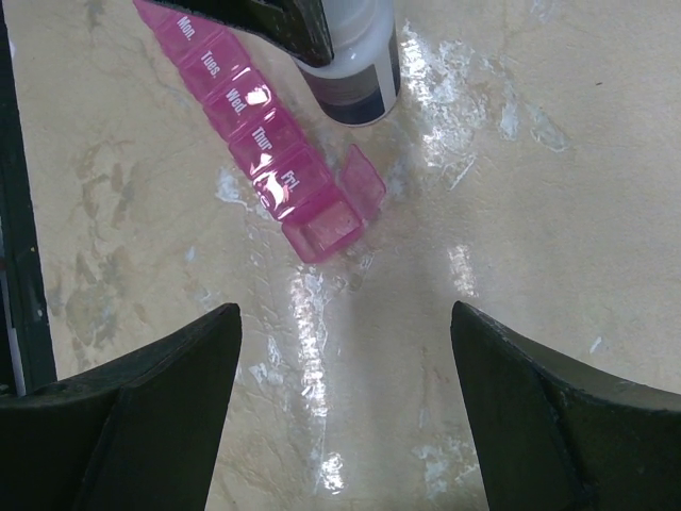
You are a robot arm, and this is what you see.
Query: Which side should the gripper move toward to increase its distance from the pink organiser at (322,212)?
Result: right
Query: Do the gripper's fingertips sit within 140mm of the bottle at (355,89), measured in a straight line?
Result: yep
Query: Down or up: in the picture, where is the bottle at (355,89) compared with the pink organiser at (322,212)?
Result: up
